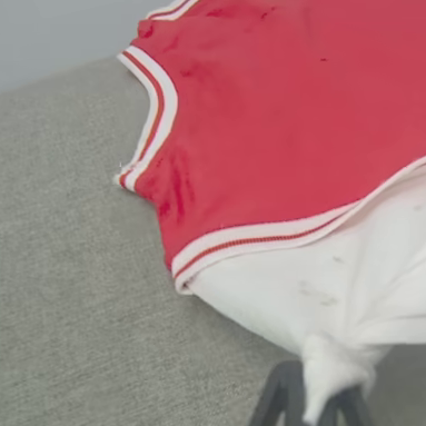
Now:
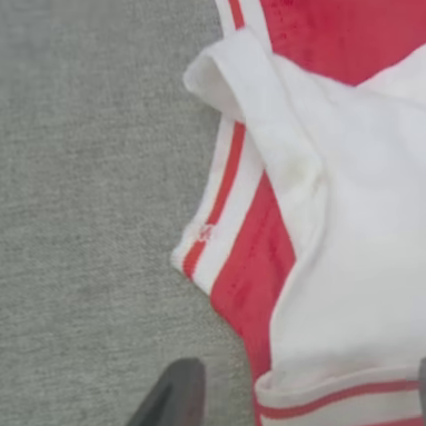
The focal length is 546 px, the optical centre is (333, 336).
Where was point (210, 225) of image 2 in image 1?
moved
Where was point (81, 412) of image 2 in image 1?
out of view
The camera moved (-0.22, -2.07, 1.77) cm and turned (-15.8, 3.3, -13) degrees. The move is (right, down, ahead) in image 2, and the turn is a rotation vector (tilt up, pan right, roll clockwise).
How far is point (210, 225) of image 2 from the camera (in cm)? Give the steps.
Match in image 1: it moved, so can't triangulate
Estimated depth ≈ 15.1 cm
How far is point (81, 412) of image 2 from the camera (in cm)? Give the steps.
Match in image 1: out of view, so can't triangulate
Estimated depth ≈ 13.9 cm
